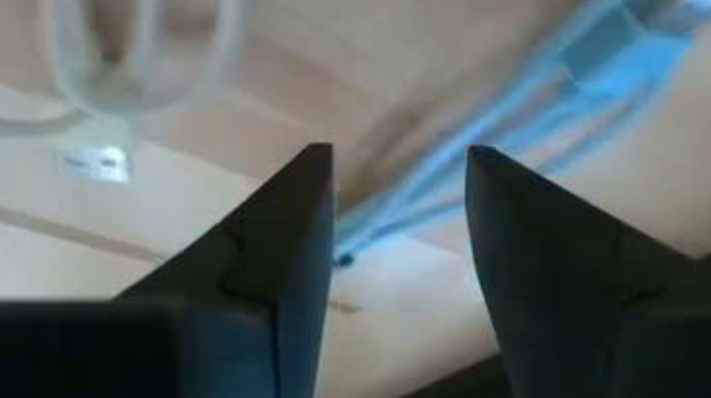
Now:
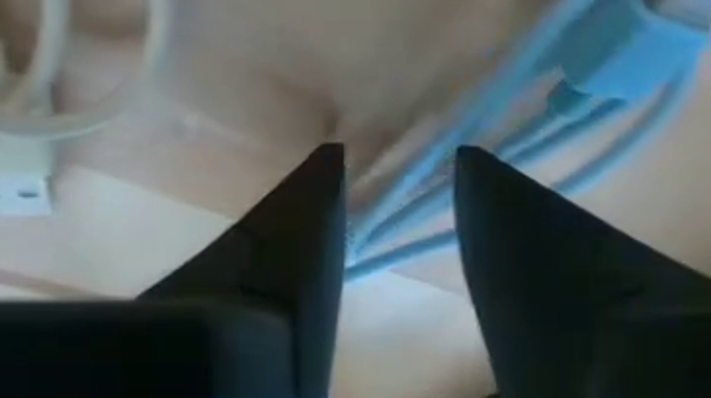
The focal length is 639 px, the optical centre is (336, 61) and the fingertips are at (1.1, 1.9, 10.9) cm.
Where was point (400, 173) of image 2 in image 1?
[426, 151]
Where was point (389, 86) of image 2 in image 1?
[417, 76]
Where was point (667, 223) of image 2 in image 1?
[650, 195]
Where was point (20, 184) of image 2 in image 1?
[104, 154]
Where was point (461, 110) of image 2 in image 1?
[480, 99]
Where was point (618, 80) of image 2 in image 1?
[611, 80]
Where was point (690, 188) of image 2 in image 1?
[674, 166]
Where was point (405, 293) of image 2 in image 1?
[419, 257]
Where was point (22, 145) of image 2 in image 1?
[113, 121]
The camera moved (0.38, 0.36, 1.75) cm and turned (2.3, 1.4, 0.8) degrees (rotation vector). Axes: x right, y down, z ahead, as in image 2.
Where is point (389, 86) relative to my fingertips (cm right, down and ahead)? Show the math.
Match in image 1: (417, 76)
Lens distortion: small
Corrected for the turn = (417, 76) rotated by (-2.3, -1.4, -0.8) degrees = (402, 101)
Disparity in y = 101 − 86 = 15 px
Pixels from centre = 101 − 61 = 40 px
Depth = (focal length × move down − pixels from centre × move ahead) / disparity = (639 × 0.36 − 40 × 1.75) / 15 = (230.04 − 70) / 15 = 160.04 / 15 = 10.7 cm
Right of the camera = (x − centre x) × depth / focal length = (389 − 336) × 10.7 / 639 = 0.9 cm
Down from the camera = (y − centre y) × depth / focal length = (86 − 61) × 10.7 / 639 = 0.4 cm
From the fingertips = (right, down, depth) − fingertips = (0.9, 0.4, 10.7) − (1.1, 1.9, 10.9) = (-0.2, -1.5, -0.2) cm
If I closed now, would that point be between the fingertips? maybe
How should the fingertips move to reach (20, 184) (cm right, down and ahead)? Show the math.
Match in image 1: (104, 154)
Lens distortion: small
Corrected for the turn = (104, 154) rotated by (-2.3, -1.4, -0.8) degrees = (86, 185)
Disparity in x = 86 − 20 = 66 px
Pixels from centre = 86 − 336 = -250 px
Depth = (focal length × move right − pixels from centre × move ahead) / disparity = (639 × 0.38 − (-250) × 1.75) / 66 = (242.82 − (-437.5)) / 66 = 680.32 / 66 = 10.3 cm
Right of the camera = (x − centre x) × depth / focal length = (20 − 336) × 10.3 / 639 = -5.1 cm
Down from the camera = (y − centre y) × depth / focal length = (184 − 61) × 10.3 / 639 = 2.0 cm
From the fingertips = (right, down, depth) − fingertips = (-5.1, 2.0, 10.3) − (1.1, 1.9, 10.9) = (-6.2, 0.1, -0.6) cm
If I closed now, would that point be between the fingertips? no
